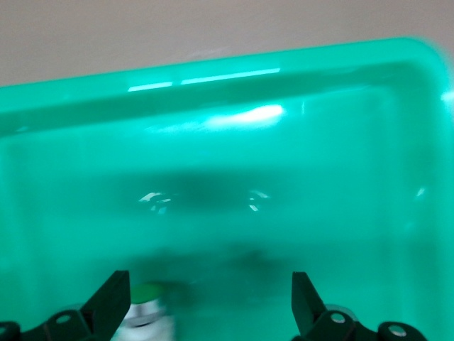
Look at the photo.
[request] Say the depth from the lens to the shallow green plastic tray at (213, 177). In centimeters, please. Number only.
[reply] 19.8
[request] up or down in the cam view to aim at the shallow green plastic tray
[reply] up
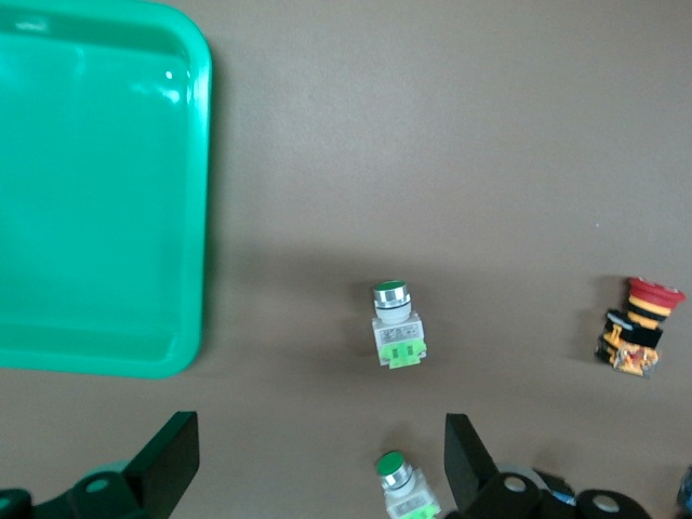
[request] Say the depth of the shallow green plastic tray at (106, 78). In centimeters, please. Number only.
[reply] 30.5
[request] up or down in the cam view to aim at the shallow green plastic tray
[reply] up
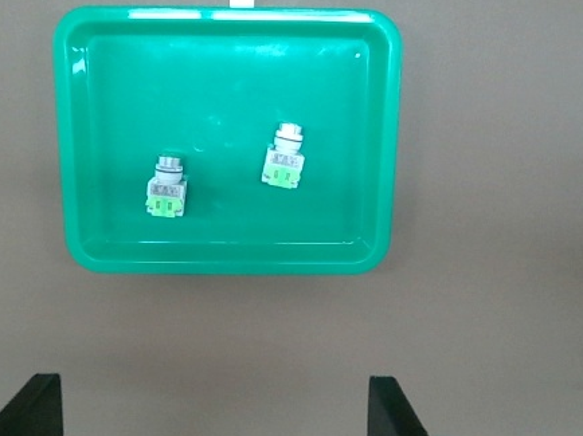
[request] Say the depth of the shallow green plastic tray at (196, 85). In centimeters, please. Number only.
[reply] 52.8
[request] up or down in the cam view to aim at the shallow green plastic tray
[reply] up
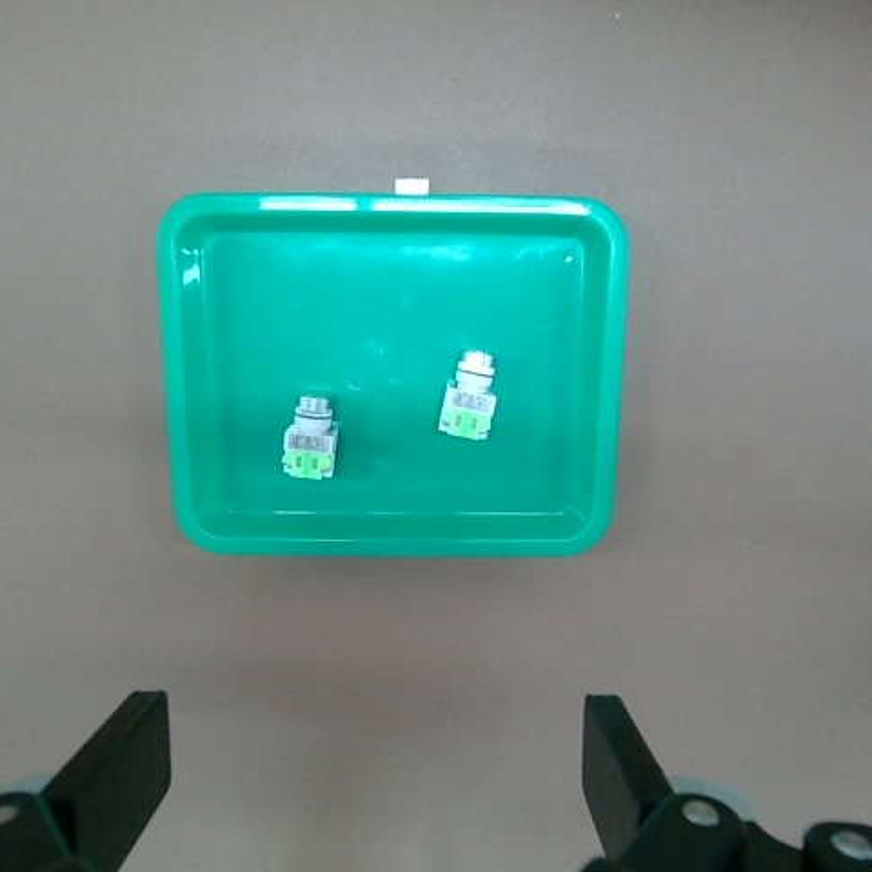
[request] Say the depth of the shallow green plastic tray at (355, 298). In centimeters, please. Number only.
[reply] 52.8
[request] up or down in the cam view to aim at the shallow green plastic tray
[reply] up
